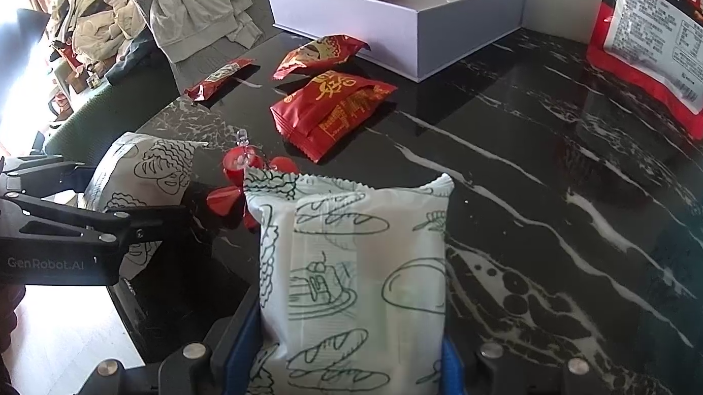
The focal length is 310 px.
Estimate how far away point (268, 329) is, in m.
0.091
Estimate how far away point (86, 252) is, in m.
0.090
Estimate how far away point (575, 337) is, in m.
0.103
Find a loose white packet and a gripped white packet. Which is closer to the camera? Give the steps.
Loose white packet: at (147, 170), depth ≈ 14.4 cm
Gripped white packet: at (350, 272), depth ≈ 9.3 cm
Compare the depths: 9.3 < 14.4
Closer: gripped white packet
